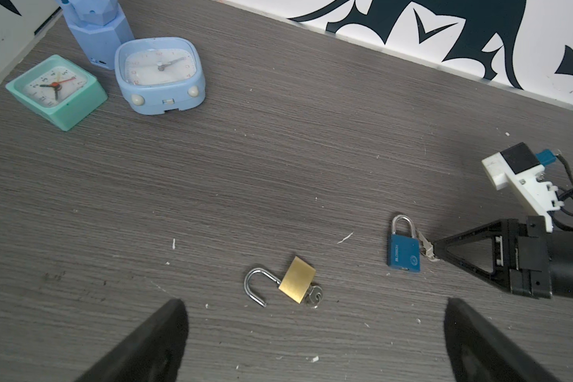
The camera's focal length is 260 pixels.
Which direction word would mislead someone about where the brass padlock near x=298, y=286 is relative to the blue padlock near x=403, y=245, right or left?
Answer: right
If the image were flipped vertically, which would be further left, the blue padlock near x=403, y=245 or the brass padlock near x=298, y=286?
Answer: the brass padlock
